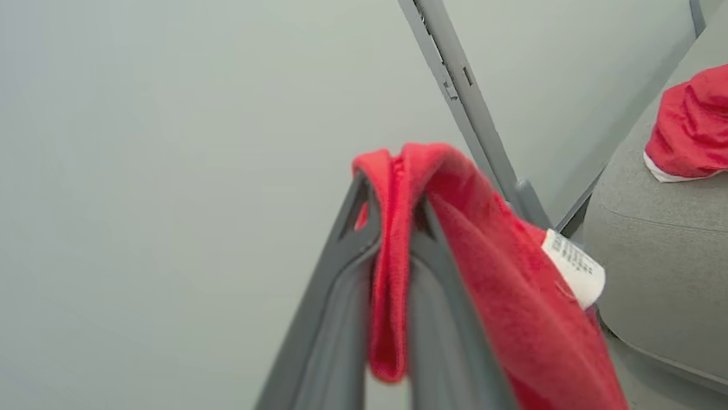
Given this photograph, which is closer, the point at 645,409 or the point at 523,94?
the point at 645,409

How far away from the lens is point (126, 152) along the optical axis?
18.27 inches

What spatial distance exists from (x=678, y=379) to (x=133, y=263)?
76.7 centimetres

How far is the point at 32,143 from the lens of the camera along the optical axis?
0.416 meters

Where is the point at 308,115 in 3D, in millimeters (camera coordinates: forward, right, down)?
(574, -76, -123)

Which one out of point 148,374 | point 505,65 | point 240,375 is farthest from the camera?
point 505,65

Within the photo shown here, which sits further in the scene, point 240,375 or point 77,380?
point 240,375

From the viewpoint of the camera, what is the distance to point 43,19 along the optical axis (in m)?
0.400

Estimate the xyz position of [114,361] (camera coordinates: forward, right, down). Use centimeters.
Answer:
(49.3, -27.7, 17.5)

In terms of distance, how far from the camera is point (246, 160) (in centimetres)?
53.8

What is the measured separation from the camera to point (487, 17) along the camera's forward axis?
729mm

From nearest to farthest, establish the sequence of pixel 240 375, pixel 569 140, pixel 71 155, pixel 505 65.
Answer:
1. pixel 71 155
2. pixel 240 375
3. pixel 505 65
4. pixel 569 140

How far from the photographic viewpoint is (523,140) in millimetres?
820

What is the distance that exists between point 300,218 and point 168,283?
178 mm

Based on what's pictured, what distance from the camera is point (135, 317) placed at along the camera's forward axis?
497mm

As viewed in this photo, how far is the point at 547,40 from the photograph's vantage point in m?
0.820

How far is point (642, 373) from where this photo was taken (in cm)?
67.0

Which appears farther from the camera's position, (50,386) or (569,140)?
(569,140)

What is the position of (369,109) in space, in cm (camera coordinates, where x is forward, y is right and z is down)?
(62.5, 0.9, -14.4)

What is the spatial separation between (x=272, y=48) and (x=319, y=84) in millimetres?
80

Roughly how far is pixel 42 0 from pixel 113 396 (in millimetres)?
431

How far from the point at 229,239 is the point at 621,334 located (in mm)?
548

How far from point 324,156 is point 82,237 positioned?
0.982 feet
